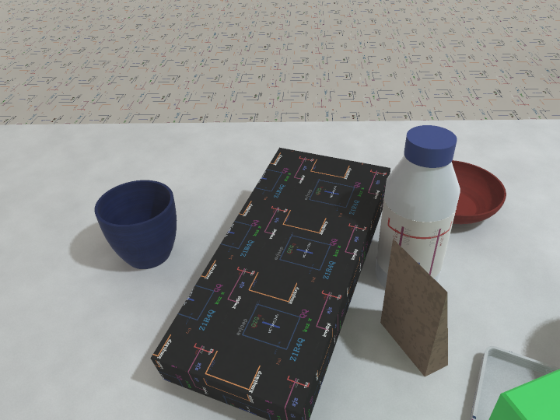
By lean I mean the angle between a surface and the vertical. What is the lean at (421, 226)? Roughly 0°.
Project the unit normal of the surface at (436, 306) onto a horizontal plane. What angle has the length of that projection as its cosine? Roughly 0°.
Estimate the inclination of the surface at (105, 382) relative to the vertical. Roughly 90°.
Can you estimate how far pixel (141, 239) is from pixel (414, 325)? Roughly 8 inches.
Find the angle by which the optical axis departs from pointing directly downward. Roughly 52°.
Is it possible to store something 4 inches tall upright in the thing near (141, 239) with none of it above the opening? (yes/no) No.
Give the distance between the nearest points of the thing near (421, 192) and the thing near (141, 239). Roughly 6 inches.
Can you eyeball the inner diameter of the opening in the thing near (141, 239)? Roughly 2 inches.
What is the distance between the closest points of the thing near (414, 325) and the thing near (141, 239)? Roughly 6 inches.
